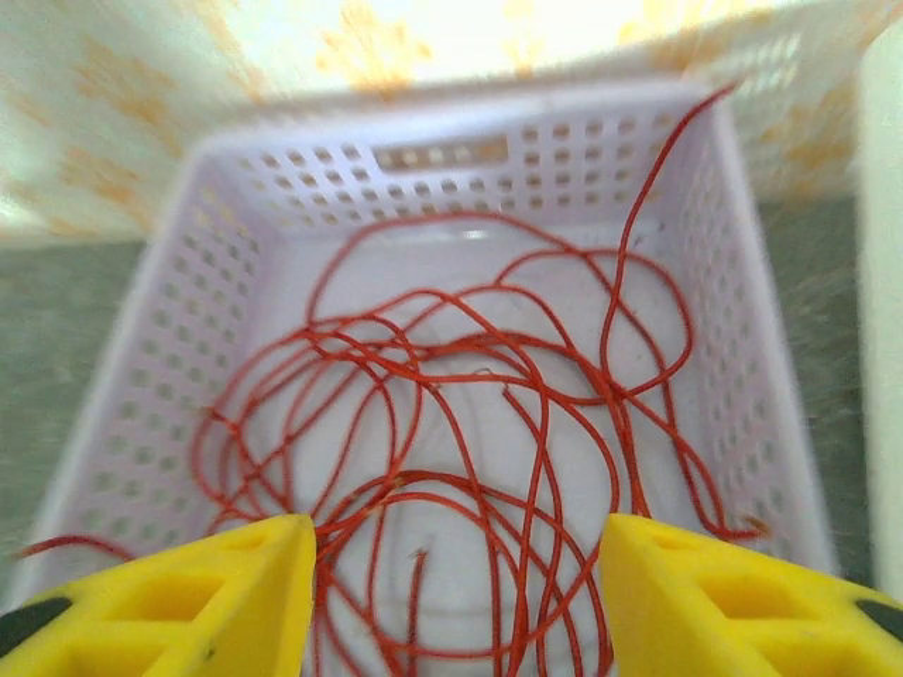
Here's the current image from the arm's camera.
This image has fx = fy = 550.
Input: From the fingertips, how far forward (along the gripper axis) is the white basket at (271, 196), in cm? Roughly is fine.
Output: 24 centimeters
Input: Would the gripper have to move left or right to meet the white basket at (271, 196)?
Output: left
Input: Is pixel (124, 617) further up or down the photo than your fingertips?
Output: down
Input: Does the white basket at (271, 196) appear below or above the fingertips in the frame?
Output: above
